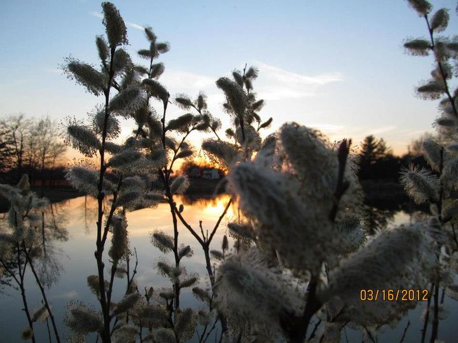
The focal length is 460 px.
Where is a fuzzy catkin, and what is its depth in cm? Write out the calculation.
Pixel: (386, 263)
Opposite edges: (321, 295), (433, 244)
Size in the image = sqrt((433 - 321)^2 + (295 - 244)^2) = 123 px
Physical size ≈ 4.2 cm
Distance from the camera = focal length * physical size / size in the image = 460 * 4.2 / 123 = 15.7 cm
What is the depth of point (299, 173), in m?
0.15
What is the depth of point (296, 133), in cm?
15.3
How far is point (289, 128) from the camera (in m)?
0.15
